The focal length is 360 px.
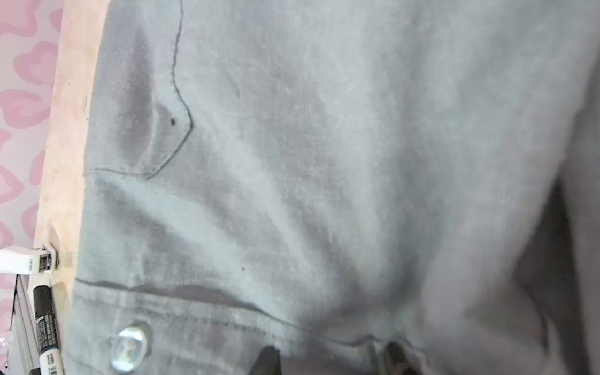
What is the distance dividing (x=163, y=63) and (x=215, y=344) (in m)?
0.104

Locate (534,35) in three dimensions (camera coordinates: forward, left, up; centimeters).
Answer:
(6.1, -4.3, 2.6)

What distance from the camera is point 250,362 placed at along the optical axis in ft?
0.361

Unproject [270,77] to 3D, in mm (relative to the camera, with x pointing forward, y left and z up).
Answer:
(113, 9, 33)

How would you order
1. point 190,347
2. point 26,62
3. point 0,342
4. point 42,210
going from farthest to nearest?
point 0,342
point 26,62
point 42,210
point 190,347

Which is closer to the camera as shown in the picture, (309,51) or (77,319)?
(309,51)

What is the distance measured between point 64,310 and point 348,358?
0.391 m

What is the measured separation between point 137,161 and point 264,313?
8.6 cm

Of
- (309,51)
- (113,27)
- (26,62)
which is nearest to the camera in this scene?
(309,51)

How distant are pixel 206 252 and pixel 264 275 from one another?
27 millimetres

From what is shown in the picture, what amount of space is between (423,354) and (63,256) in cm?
42.0

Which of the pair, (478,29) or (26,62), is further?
(26,62)

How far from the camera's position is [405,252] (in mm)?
84

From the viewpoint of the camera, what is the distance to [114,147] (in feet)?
0.544

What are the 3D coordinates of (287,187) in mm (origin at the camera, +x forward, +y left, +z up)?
(106, 3, 0)

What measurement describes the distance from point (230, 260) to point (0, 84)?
23.01 inches

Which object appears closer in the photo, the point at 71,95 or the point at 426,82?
the point at 426,82

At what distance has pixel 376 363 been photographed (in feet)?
0.293

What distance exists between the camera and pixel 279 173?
0.355ft

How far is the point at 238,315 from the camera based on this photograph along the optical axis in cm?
11.5

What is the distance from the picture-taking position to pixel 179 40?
14.4cm

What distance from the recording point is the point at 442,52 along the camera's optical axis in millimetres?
74

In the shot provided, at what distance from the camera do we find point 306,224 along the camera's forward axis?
0.101 metres
